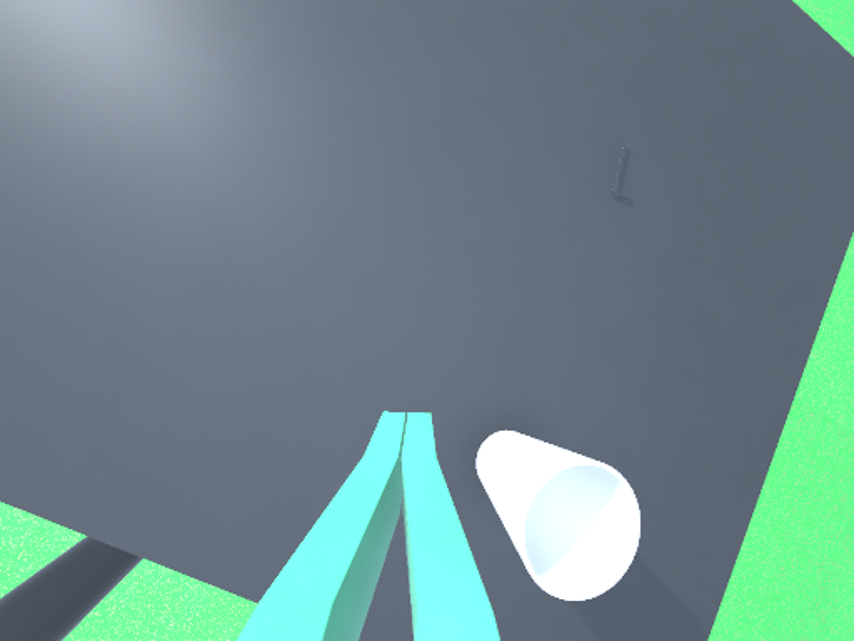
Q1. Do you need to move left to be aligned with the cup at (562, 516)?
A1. no

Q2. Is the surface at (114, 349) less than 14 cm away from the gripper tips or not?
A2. no

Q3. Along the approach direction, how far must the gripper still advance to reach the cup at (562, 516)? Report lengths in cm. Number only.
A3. 10.2

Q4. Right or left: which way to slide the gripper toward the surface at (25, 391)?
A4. left

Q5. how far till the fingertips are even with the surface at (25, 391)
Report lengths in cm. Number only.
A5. 10.4

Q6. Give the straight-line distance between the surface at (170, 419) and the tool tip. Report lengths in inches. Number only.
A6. 9.6

